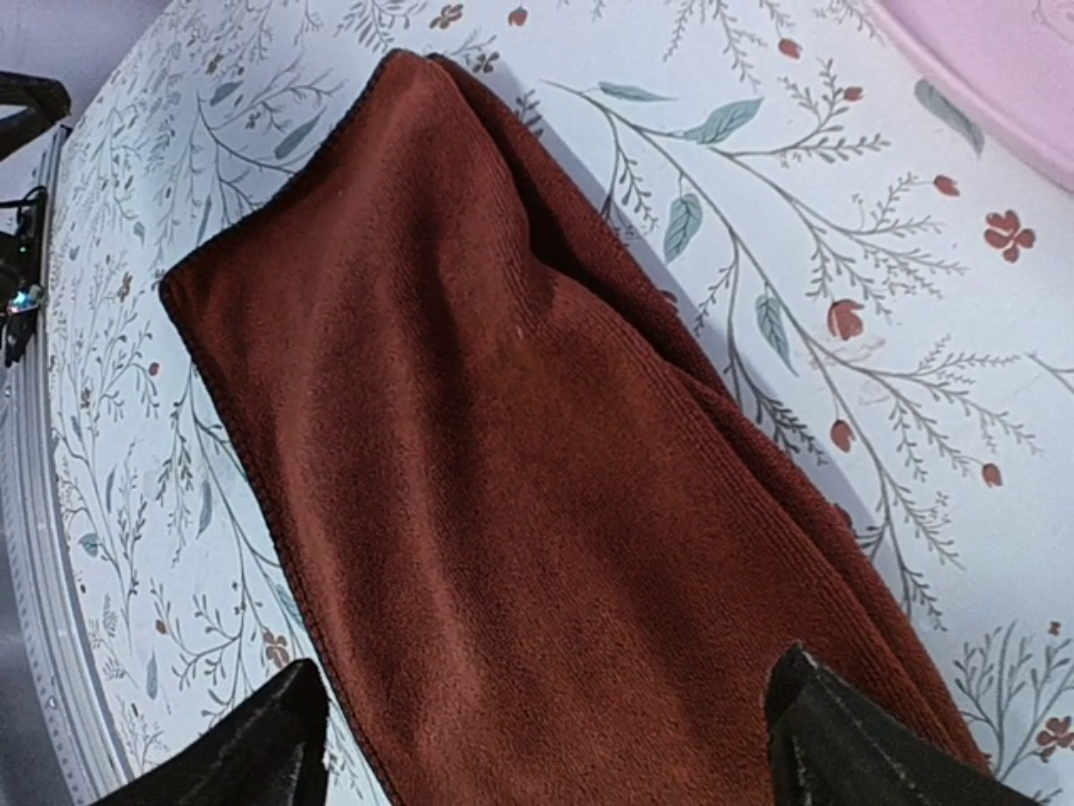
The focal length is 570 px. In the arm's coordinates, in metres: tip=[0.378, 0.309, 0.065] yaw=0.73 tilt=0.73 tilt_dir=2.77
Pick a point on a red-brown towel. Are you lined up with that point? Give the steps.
Red-brown towel: at (557, 563)
Where the gripper would land, going straight down: (616, 637)
Gap right in the picture: about -0.015 m
Gap up in the picture: about 0.020 m
Picture right, in the arm's axes = (cos(yaw), sin(yaw)) = (cos(0.73), sin(0.73)) = (0.745, 0.667)
Picture up, in the arm's axes = (-sin(yaw), cos(yaw)) = (-0.667, 0.745)
Move = gap right * picture right + gap up * picture up = -0.015 * (0.745, 0.667) + 0.020 * (-0.667, 0.745) = (-0.025, 0.005) m
Target = tip + move = (0.378, 0.309) + (-0.025, 0.005) = (0.353, 0.314) m
Length of the move = sqrt((-0.025)^2 + 0.005^2) = 0.025 m
Lined up (within 0.02 m)? 0.025 >= 0.02, so no
